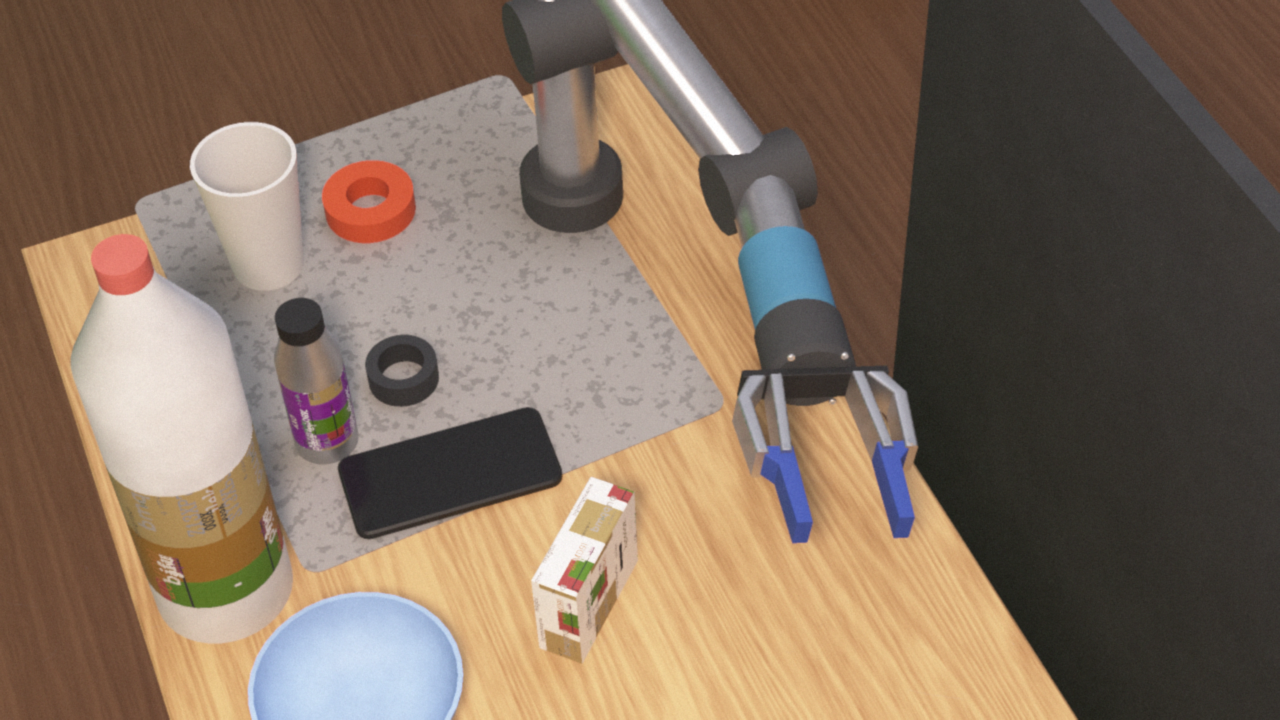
Tell which is farther away: the spot at [147, 88] or the bottle at [314, 384]. Tell me briefly.
The spot at [147, 88], it's more distant.

Give me the depth of the spot at [796, 277]. Measure in m. Tell me briefly.
1.34 m or so.

Is the spot at [797, 218] less than 2.2 m out from the lens? Answer yes or no.
yes

Ranking the spot at [171, 177] and the spot at [707, 167] by distance from the camera, which comes out farther? Tell me briefly.
Looks like the spot at [171, 177].

i need the depth for the cup at [260, 215]
Measure in m. Tell me briefly.
Approximately 1.45 m.

Is it the case that the spot at [69, 621] is closer to the camera than the spot at [238, 111]? Answer yes or no.
yes

